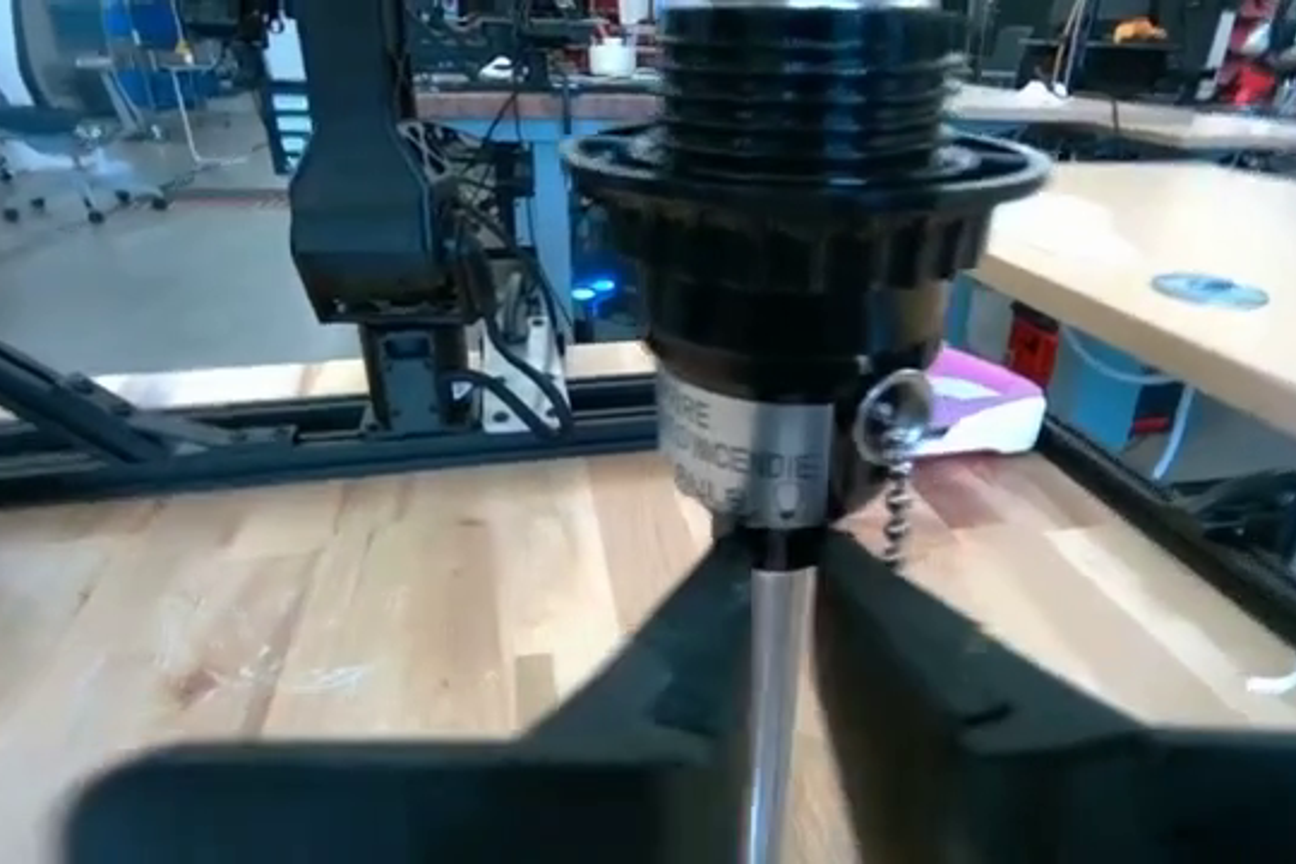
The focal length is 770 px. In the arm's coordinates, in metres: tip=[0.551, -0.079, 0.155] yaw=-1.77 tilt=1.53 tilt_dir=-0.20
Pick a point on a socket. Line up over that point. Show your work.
Socket: at (798, 286)
Going straight down, the gripper lands: below the image
Offset right in the image ≈ -0.002 m
Offset up in the image ≈ -0.012 m (measured in the arm's xy plane; from this camera angle, the point appears above the landing spot)
Image right, in the arm's axes = (cos(yaw), sin(yaw)) = (cos(-1.77), sin(-1.77)) = (-0.198, -0.980)
Image up, in the arm's axes = (-sin(yaw), cos(yaw)) = (0.980, -0.198)
Move = offset right × image right + offset up × image up = -0.002 × (-0.198, -0.980) + (-0.012) × (0.980, -0.198) = (-0.011, 0.004) m
Goal = tip + move = (0.551, -0.079) + (-0.011, 0.004) = (0.540, -0.075) m
Length of the move = √((-0.011)² + 0.004²) = 0.012 m
Lined up before moving (within 0.02 m)? 0.012 < 0.02, so yes
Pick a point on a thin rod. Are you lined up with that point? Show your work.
Thin rod: at (776, 630)
Going straight down, the gripper lands: below the image
Offset right in the image ≈ -0.002 m
Offset up in the image ≈ -0.007 m (measured in the arm's xy plane; from this camera angle, the point appears above the landing spot)
Image right, in the arm's axes = (cos(yaw), sin(yaw)) = (cos(-1.77), sin(-1.77)) = (-0.198, -0.980)
Image up, in the arm's axes = (-sin(yaw), cos(yaw)) = (0.980, -0.198)
Move = offset right × image right + offset up × image up = -0.002 × (-0.198, -0.980) + (-0.007) × (0.980, -0.198) = (-0.006, 0.003) m
Goal = tip + move = (0.551, -0.079) + (-0.006, 0.003) = (0.545, -0.076) m
Length of the move = √((-0.006)² + 0.003²) = 0.007 m
Lined up (within 0.02 m)? 0.007 < 0.02, so yes
